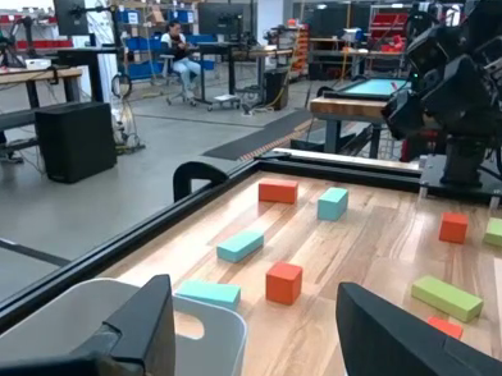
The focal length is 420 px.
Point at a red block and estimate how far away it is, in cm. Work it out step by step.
Location: (284, 276)
Edges: (284, 262), (284, 303)
Apparent size = 303 − 262 = 41 px
Actual size ≈ 4.2 cm
Distance = focal length × actual size ÷ apparent size = 420 × 4.2 ÷ 41 = 43.0 cm
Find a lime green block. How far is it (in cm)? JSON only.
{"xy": [452, 299], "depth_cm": 40.1}
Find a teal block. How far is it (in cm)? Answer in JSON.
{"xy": [245, 242], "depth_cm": 51.1}
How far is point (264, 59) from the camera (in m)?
4.838
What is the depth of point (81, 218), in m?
2.666
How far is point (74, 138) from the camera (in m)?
3.185
